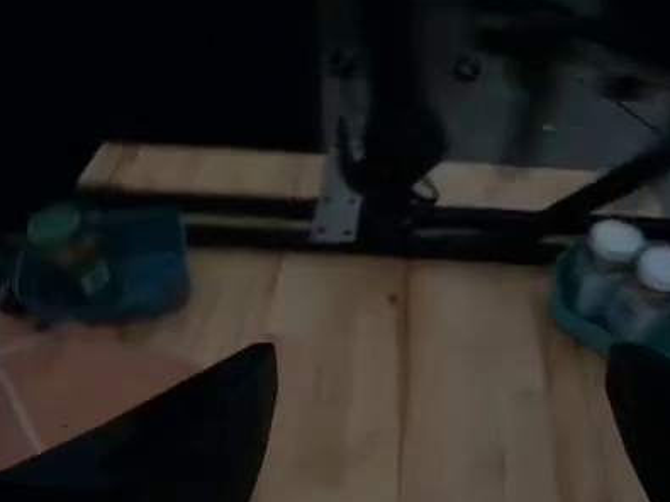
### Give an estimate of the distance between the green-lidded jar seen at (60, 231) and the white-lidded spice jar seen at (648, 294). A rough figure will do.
21 inches

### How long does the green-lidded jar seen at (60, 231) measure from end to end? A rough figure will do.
4 inches

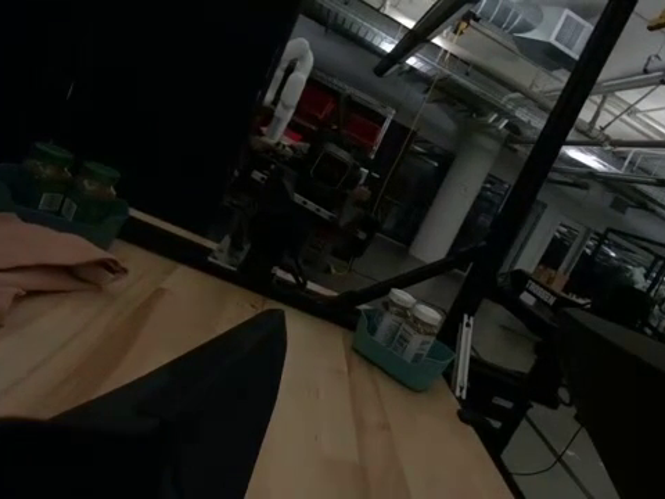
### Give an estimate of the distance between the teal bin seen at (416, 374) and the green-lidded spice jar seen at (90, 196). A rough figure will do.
20 inches

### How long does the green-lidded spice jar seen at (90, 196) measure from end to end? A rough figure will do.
3 inches

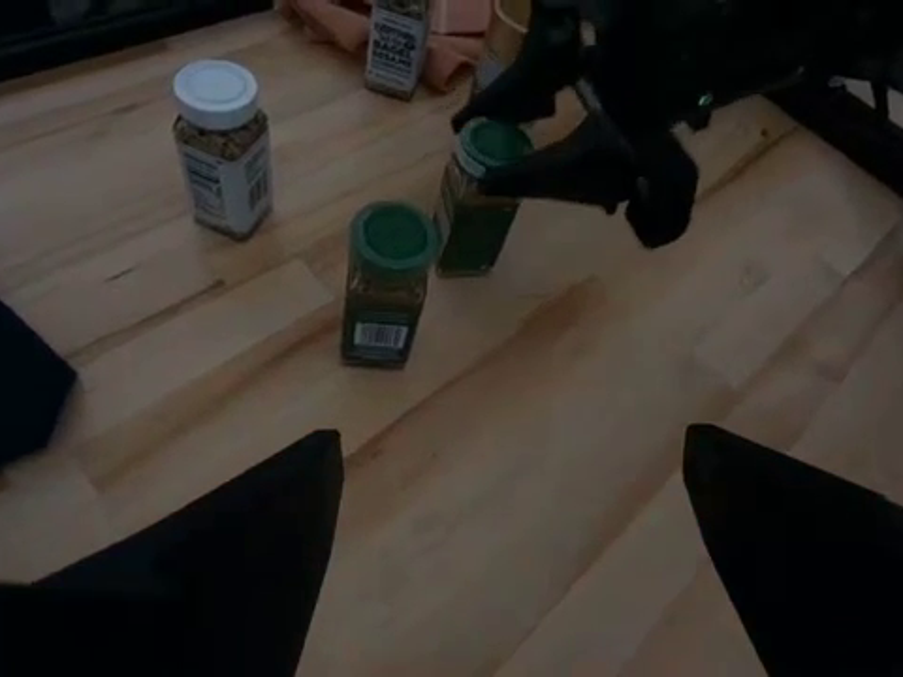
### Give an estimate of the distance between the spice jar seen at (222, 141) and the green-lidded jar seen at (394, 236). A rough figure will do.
5 inches

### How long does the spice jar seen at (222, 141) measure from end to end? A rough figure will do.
4 inches

